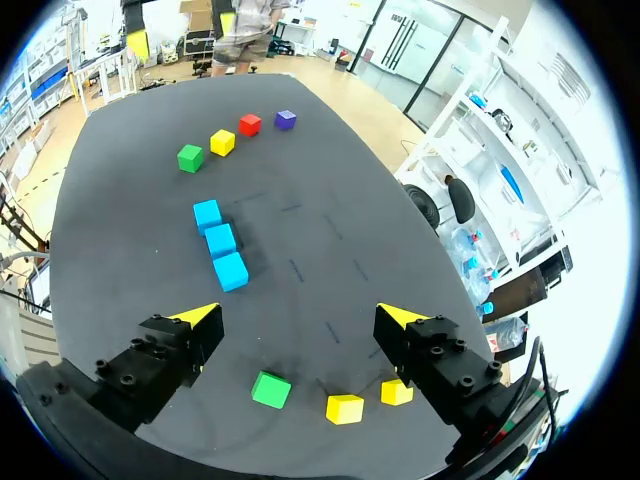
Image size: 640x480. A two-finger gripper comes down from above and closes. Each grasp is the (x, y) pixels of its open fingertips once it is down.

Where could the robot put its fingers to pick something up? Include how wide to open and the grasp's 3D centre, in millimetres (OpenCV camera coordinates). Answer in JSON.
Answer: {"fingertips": [[237, 126], [256, 135]], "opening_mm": 48, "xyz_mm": [-113, -194, 354]}

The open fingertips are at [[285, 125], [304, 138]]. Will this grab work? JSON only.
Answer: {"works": false, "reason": "finger_hits_object"}

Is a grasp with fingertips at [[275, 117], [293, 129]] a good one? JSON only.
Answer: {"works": true}

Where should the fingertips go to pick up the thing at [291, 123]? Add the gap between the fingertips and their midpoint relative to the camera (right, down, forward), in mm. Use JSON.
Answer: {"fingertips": [[270, 120], [298, 128]], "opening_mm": 61, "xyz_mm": [-47, -225, 394]}

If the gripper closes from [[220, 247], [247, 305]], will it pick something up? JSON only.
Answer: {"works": true}

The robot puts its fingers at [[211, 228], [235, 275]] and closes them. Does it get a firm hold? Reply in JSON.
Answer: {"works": false, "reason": "finger_hits_object"}

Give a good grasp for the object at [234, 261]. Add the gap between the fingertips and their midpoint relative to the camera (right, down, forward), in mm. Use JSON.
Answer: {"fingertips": [[210, 283], [252, 267]], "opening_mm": 53, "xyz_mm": [-85, 48, 226]}

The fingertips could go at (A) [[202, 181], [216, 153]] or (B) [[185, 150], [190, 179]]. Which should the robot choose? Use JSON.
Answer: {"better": "B", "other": "misses"}

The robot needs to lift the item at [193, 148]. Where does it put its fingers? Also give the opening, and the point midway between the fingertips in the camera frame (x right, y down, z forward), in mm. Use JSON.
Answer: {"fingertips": [[176, 177], [206, 150]], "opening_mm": 72, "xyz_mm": [-180, -110, 285]}

